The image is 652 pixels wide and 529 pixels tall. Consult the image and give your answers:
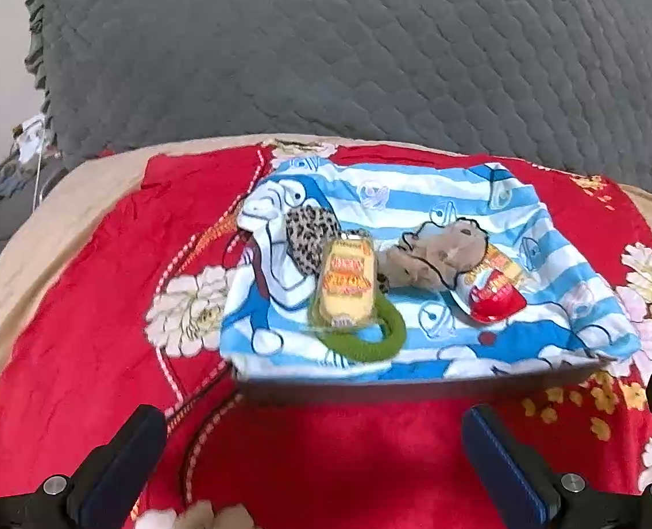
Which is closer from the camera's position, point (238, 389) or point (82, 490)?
point (82, 490)

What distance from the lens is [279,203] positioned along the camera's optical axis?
35.8 centimetres

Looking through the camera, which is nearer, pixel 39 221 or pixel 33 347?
pixel 33 347

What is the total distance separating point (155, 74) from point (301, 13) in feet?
0.913

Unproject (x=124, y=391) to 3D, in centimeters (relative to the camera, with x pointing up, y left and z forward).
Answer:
(-9.6, 15.9, 23.5)

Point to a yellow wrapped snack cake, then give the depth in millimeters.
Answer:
(345, 281), 268 millimeters

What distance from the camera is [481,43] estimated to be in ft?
1.647

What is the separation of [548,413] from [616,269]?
0.814ft

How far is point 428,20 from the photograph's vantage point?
487 mm

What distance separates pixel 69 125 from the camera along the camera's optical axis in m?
0.558

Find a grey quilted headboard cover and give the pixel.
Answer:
(381, 28)

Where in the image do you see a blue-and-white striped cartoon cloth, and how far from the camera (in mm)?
(439,188), 394 mm

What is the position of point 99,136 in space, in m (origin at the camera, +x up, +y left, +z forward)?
(0.274, 0.453, 0.583)

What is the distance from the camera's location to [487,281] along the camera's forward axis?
0.277m

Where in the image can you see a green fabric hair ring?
(369, 336)

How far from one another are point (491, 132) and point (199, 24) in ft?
1.851

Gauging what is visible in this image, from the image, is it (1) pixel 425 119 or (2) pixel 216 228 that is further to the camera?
(1) pixel 425 119

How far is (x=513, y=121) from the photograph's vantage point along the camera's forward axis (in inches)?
22.93

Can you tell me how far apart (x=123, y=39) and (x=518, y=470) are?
0.748 metres

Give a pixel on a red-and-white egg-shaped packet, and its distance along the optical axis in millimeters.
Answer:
[493, 294], 273 millimeters

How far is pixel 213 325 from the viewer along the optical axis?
0.289 m

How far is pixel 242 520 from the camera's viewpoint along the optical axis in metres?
0.182
